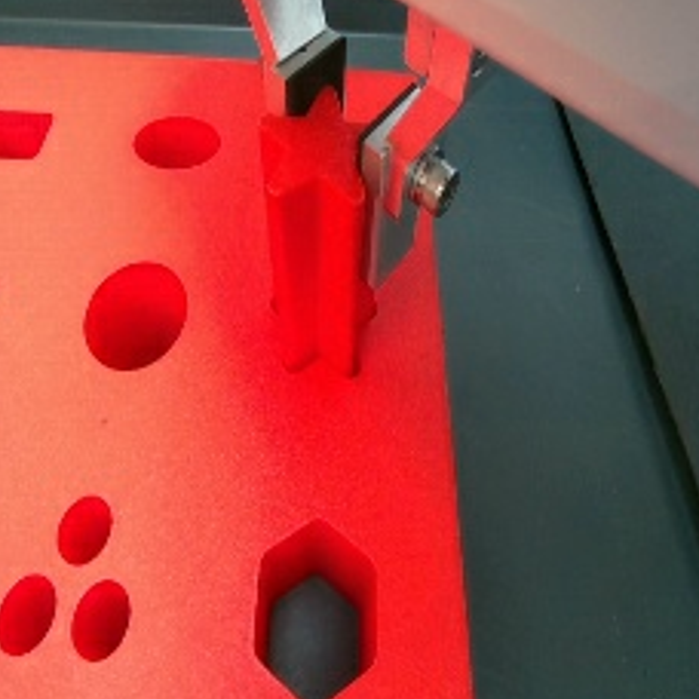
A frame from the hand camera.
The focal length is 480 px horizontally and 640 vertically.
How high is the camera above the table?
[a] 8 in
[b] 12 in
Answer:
[a]
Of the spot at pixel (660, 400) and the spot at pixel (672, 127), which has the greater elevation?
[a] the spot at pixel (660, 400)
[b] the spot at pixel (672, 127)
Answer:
[b]
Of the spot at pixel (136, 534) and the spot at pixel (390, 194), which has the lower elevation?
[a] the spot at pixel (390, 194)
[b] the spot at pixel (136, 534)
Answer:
[b]
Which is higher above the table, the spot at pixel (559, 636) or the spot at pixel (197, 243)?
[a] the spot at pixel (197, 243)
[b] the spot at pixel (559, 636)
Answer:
[a]
